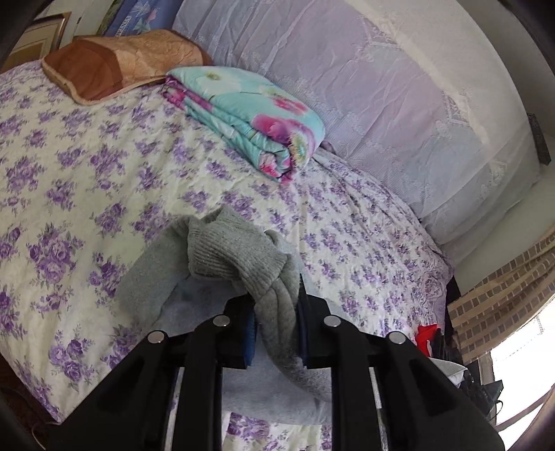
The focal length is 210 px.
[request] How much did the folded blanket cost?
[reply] I can't tell the blanket's price from the photo.
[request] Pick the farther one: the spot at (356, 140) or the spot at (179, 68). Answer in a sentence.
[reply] The spot at (356, 140) is the farther one.
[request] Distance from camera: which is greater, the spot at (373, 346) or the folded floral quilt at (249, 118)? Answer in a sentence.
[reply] It would be the folded floral quilt at (249, 118).
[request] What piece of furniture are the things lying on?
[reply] Bed
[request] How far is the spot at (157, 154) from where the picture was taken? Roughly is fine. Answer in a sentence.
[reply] It's about 312 mm away.
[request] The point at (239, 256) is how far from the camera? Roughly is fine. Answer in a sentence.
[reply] I'd estimate 95 mm.
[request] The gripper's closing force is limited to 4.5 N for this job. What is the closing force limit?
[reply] 4.5 N
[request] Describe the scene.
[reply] A black gripper reaches over a bed covered with a white sheet printed with purple flowers, and a crumpled grey garment lies by its jaws. A folded turquoise and pink blanket and a brown and orange pillow are further back. A large pale, sheer cloth hangs or bulges along the far side.
